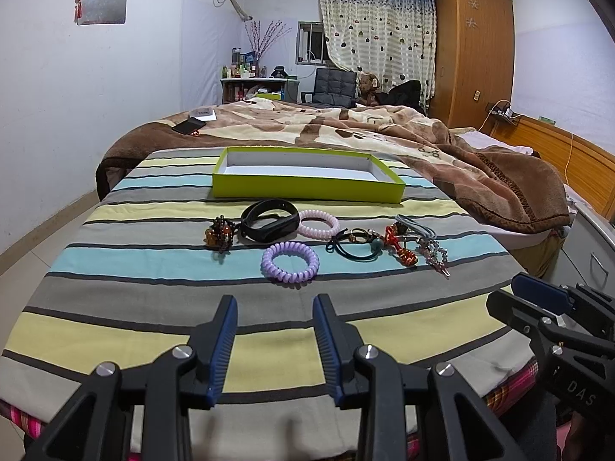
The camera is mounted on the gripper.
Prompt: Stretching a string straight from the camera to each, which of the purple coil or the black phone needs more string? Format: JSON
Response: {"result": "the black phone"}

Prompt: Should the camera pan left to bring the black phone to the centre of the shot? Format: JSON
Response: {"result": "yes"}

Prompt: If the purple coil were perfectly sharp in this shot, would any blur on the black phone come from it being in front of the focus or behind the focus? Format: JSON
Response: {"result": "behind the focus"}

Prompt: Cropping slivers off the image's upper edge, which object is lost sooner, the purple coil or the black phone? Format: JSON
Response: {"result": "the black phone"}

